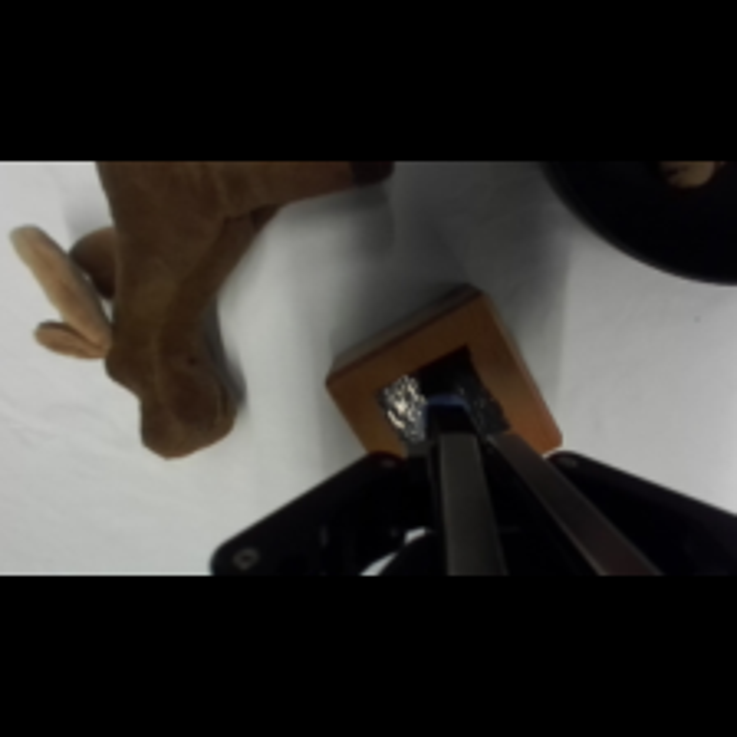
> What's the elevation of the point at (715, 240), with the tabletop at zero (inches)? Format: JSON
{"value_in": 1.1}
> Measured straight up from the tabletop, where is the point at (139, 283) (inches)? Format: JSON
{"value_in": 1.9}
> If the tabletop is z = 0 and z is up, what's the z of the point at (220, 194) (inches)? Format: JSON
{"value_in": 2.0}
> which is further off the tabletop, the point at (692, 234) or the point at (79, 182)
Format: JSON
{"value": "point at (692, 234)"}
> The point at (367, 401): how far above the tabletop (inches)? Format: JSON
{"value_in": 1.5}
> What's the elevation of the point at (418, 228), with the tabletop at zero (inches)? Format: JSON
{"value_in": 0.0}
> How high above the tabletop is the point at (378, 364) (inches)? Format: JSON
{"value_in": 1.5}
